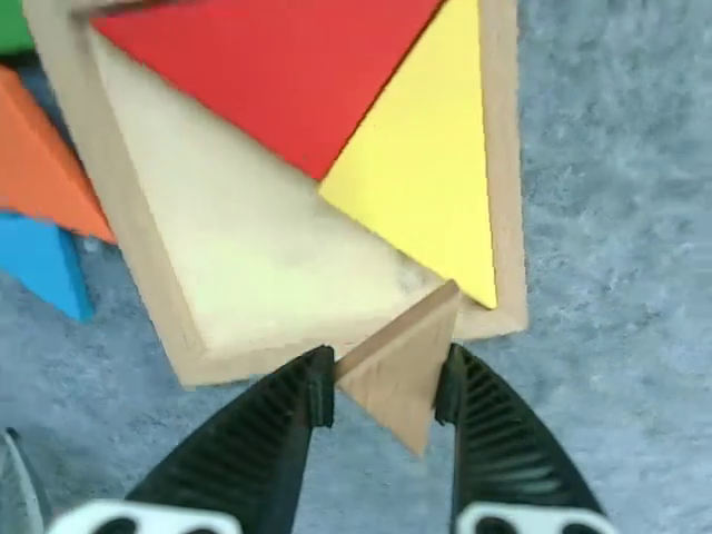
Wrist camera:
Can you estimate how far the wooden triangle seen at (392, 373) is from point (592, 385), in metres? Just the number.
0.105
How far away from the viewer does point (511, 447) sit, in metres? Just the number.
0.091
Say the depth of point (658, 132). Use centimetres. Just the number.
14.8
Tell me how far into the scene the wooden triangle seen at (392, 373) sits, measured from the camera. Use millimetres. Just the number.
117
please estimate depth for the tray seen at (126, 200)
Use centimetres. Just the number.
14.7
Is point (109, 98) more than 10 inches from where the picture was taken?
no
